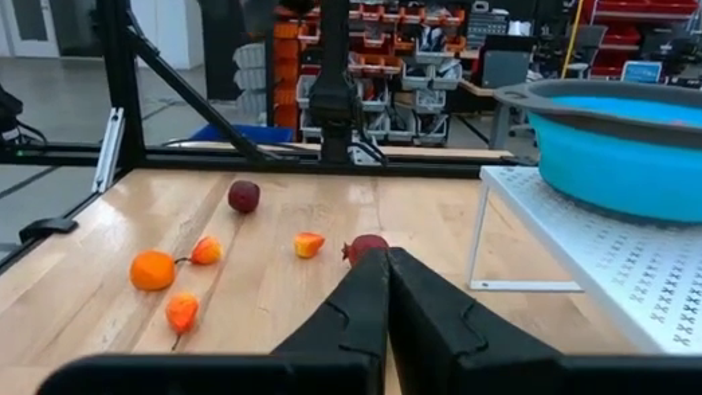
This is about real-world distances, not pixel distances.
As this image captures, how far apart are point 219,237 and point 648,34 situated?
17.116 ft

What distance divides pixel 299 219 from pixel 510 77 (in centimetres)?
198.5

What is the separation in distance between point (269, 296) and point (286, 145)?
51.1 cm

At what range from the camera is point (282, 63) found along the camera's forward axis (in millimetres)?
2661

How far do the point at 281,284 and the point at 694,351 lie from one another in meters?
0.354

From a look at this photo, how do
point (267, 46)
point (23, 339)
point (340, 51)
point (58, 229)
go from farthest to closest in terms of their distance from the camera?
point (267, 46) > point (340, 51) > point (58, 229) > point (23, 339)

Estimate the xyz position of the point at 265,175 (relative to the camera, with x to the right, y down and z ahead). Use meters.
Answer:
(-0.152, -0.039, 0.766)

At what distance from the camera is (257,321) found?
0.410 meters

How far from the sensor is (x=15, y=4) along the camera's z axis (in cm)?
481.7

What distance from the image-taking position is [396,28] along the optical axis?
226.1cm

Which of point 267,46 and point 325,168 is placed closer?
point 325,168

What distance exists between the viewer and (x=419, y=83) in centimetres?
226.9

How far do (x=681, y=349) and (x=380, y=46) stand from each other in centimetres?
229.3

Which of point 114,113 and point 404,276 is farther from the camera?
point 114,113

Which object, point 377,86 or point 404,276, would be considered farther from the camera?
point 377,86

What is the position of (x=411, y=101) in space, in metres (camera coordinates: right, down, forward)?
(0.327, -0.523, 2.375)

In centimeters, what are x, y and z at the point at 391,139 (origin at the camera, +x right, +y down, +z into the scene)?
(21.7, -31.7, 237.3)

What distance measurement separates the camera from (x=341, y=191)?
2.330 ft

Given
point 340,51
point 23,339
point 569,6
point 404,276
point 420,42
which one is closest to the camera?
point 404,276

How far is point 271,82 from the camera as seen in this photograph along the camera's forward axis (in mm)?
2702

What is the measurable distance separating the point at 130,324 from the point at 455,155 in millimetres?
685

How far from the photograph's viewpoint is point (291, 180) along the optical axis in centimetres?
74.4

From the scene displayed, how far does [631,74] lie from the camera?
2503 millimetres
